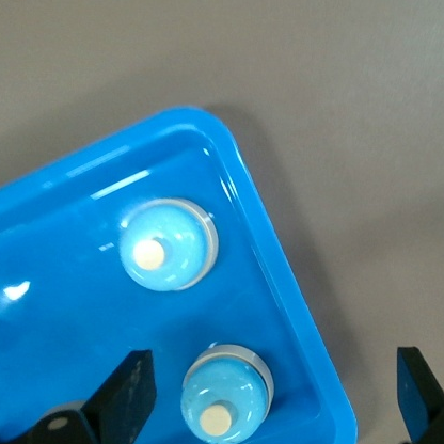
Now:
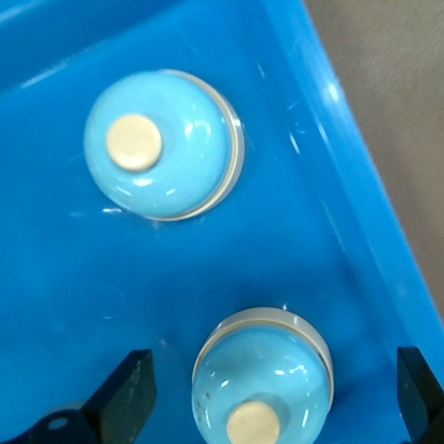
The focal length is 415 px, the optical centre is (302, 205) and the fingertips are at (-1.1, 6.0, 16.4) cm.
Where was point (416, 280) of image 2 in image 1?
[315, 337]
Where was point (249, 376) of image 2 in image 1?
[216, 389]
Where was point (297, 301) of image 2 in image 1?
[250, 341]
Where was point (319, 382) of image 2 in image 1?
[259, 394]
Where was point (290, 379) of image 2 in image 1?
[241, 392]
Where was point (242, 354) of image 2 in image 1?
[213, 375]
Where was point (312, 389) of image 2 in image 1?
[254, 398]
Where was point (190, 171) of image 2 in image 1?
[182, 265]
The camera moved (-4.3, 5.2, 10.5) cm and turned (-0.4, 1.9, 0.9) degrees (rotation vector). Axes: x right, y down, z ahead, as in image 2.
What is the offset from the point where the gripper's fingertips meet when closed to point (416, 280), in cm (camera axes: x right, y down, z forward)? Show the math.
Same point in image 1: (315, 337)
Lens distortion: small
Corrected for the turn = (315, 337) rotated by (0.4, -1.9, -0.9) degrees = (303, 334)
Disparity in x = 303 - 416 = -113 px
Pixels from centre = 303 - 302 = 1 px
Depth = (focal length * move right - pixels from centre * move ahead) / disparity = (415 * (-4.3) - 1 * 10.5) / (-113) = (-1784.5 - 10.5) / (-113) = -1795 / (-113) = 15.9 cm
Right of the camera = (x - centre x) * depth / focal length = (416 - 302) * 15.9 / 415 = 4.4 cm
Down from the camera = (y - centre y) * depth / focal length = (280 - 205) * 15.9 / 415 = 2.9 cm
From the fingertips = (right, down, depth) - fingertips = (4.4, 2.9, 15.9) - (-1.1, 6.0, 16.4) = (5.5, -3.1, -0.5) cm
Between the fingers? no
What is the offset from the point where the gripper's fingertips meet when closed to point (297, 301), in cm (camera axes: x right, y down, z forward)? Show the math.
Same point in image 1: (250, 341)
Lens distortion: small
Corrected for the turn = (250, 341) rotated by (0.4, -1.9, -0.9) degrees = (238, 339)
Disparity in x = 238 - 297 = -59 px
Pixels from centre = 238 - 302 = -64 px
Depth = (focal length * move right - pixels from centre * move ahead) / disparity = (415 * (-4.3) - (-64) * 10.5) / (-59) = (-1784.5 - (-672)) / (-59) = -1112.5 / (-59) = 18.9 cm
Right of the camera = (x - centre x) * depth / focal length = (297 - 302) * 18.9 / 415 = -0.2 cm
Down from the camera = (y - centre y) * depth / focal length = (301 - 205) * 18.9 / 415 = 4.4 cm
From the fingertips = (right, down, depth) - fingertips = (-0.2, 4.4, 18.9) - (-1.1, 6.0, 16.4) = (0.9, -1.6, 2.5) cm
Between the fingers? no
